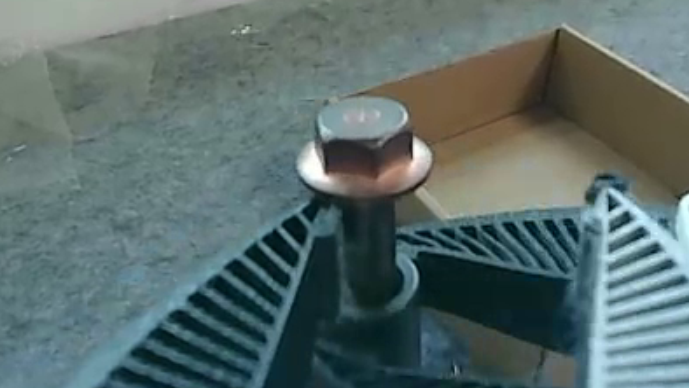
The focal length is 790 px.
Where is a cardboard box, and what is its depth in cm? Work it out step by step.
Pixel: (521, 121)
Edge pixels: (576, 33), (589, 181)
Size in the image = sqrt((589 - 576)**2 + (181 - 33)**2) = 149 px
Real size ~ 8.0 cm
Distance from the camera = focal length * real size / size in the image = 790 * 8.0 / 149 = 42.4 cm
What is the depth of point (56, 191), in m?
0.382
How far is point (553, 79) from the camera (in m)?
0.446
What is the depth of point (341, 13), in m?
0.552
